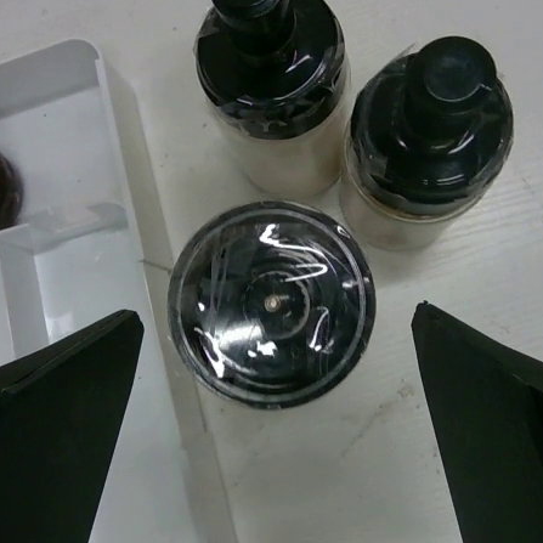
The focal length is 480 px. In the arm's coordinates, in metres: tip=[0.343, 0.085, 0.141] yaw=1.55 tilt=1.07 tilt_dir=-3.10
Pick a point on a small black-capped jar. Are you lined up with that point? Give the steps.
Small black-capped jar: at (269, 49)
Spot straight below the gripper: (275, 318)
Offset right in the picture ~ -0.001 m
Offset up in the picture ~ 0.089 m
Picture right, in the arm's axes = (cos(yaw), sin(yaw)) = (cos(1.55), sin(1.55)) = (0.021, 1.000)
Picture up, in the arm's axes = (-sin(yaw), cos(yaw)) = (-1.000, 0.021)
Move = offset right * picture right + offset up * picture up = -0.001 * (0.021, 1.000) + 0.089 * (-1.000, 0.021) = (-0.089, 0.001) m
Target = tip + move = (0.343, 0.085) + (-0.089, 0.001) = (0.254, 0.086) m
Distance to move = sqrt((-0.089)**2 + 0.001**2) = 0.089 m
Lined up (within 0.02 m)? 0.089 >= 0.02, so no
